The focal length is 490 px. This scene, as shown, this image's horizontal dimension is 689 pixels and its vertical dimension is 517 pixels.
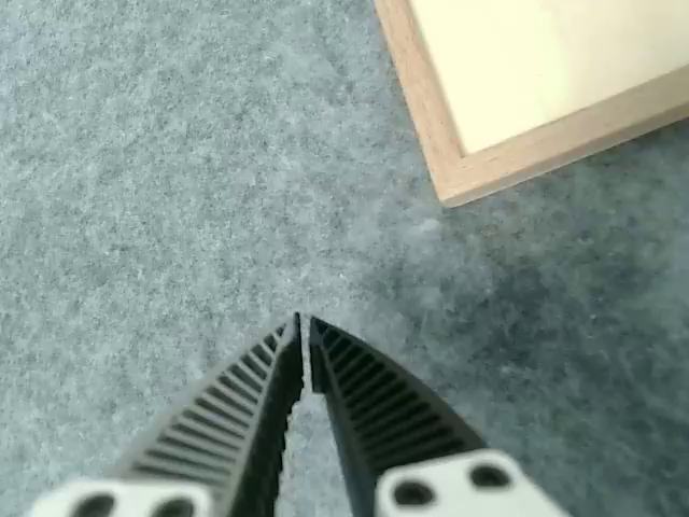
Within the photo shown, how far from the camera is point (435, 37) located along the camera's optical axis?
0.443 feet

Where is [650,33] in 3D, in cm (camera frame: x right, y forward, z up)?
(7.9, 12.2, 5.6)

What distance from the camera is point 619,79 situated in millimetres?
124

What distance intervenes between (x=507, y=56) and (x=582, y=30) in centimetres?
1.9

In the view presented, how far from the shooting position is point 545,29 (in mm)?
129

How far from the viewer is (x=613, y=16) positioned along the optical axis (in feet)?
0.409

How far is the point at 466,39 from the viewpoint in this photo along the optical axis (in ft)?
0.438

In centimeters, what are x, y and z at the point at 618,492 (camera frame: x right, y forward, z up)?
(6.9, 11.9, -5.8)

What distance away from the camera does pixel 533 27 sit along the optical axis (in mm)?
129

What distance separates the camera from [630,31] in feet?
0.405

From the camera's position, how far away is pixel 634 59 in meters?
0.123

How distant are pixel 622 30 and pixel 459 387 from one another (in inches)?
3.97

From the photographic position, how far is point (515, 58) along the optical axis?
0.130 m

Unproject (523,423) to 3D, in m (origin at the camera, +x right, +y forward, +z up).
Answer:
(0.049, 0.127, -0.044)
